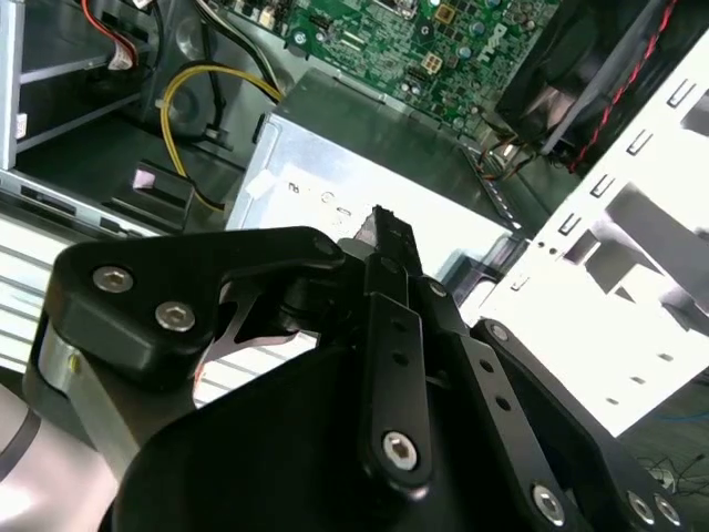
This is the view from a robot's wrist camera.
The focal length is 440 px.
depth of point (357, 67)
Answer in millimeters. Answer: I'd estimate 316mm.
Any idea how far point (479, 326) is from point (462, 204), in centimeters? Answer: 11.2cm or so.
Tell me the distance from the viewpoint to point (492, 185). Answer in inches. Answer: Point (492, 185) sits about 10.9in away.
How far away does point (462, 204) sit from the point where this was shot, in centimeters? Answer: About 22.2cm from the camera.
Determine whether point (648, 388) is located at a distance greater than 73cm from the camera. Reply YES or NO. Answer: NO.
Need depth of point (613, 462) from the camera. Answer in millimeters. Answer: Looks like 87mm.
